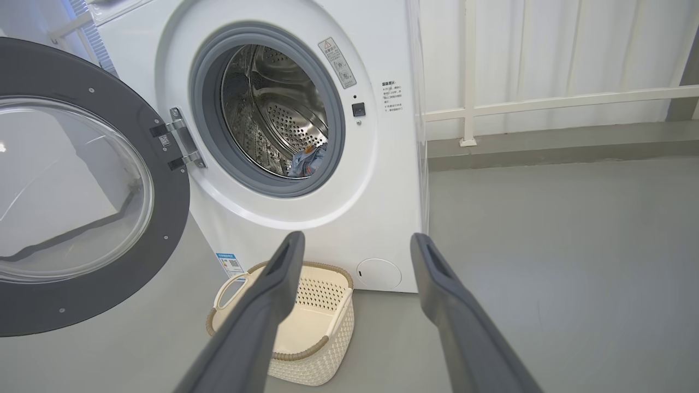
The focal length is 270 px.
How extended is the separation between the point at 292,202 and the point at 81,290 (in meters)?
0.39

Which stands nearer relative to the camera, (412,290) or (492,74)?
(412,290)

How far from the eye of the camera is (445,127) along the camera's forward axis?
118.0 cm

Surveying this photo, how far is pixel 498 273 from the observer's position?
2.104 feet

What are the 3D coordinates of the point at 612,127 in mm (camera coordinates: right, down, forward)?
(1097, -284, 1074)

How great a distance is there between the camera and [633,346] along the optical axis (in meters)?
0.44

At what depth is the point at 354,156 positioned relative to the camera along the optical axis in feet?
1.64

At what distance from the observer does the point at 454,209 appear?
0.91 meters

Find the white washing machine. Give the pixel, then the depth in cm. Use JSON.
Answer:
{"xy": [393, 180], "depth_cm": 48.3}

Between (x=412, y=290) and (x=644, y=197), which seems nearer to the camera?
(x=412, y=290)

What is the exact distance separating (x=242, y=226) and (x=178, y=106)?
11.43 inches

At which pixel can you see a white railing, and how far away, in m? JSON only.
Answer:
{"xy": [546, 101], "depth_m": 1.061}

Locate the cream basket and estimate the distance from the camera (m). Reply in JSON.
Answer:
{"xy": [305, 332], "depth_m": 0.601}

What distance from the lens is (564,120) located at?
3.690 ft

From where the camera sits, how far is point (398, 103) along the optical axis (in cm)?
41.7

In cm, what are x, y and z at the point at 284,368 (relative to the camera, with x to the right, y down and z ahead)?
(-10.2, 27.3, 42.3)

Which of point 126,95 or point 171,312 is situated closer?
point 126,95

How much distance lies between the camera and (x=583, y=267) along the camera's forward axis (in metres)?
0.60

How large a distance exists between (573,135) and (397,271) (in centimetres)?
104.2

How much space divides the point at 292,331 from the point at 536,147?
3.617 ft
